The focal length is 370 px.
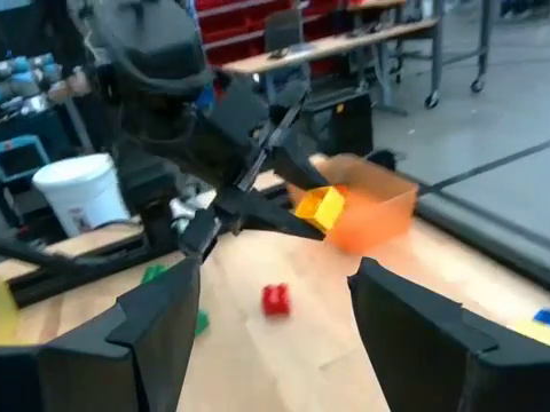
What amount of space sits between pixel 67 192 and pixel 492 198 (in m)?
2.358

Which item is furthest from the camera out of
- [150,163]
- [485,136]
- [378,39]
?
[378,39]

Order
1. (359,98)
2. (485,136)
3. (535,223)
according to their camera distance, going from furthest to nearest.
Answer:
(485,136), (359,98), (535,223)

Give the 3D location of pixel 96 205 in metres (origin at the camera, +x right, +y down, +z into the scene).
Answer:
(-1.013, -0.003, 2.016)

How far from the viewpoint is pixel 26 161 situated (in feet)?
7.214

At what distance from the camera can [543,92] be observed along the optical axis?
11.236ft

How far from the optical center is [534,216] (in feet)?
6.373

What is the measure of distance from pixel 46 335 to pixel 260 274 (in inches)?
12.01

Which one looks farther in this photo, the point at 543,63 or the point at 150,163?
the point at 543,63

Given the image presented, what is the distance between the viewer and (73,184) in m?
1.926

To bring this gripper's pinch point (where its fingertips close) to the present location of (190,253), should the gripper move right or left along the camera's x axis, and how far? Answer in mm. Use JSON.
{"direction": "left", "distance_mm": 64}

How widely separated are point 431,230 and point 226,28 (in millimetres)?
3917

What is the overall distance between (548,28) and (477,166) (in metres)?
4.135

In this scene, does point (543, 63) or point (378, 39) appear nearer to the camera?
point (378, 39)

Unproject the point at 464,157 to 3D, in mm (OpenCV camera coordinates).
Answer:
(1280, -331, 2641)

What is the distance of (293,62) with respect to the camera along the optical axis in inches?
126.51

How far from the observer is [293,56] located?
3289mm

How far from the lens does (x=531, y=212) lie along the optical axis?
1.977 m

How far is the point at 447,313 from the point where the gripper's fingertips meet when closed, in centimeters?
4.8

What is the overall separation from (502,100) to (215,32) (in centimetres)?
280.9

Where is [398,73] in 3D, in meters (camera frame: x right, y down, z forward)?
(1.386, -1.508, 4.360)

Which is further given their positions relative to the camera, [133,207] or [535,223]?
[535,223]

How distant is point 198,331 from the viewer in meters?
0.438

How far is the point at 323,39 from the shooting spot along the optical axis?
3757 millimetres

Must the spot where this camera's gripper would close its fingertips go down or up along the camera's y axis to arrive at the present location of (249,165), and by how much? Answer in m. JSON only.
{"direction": "up", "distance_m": 0.053}

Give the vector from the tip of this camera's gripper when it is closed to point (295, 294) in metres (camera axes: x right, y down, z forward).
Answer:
(0.023, 0.094, 0.365)

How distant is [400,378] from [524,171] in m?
2.708
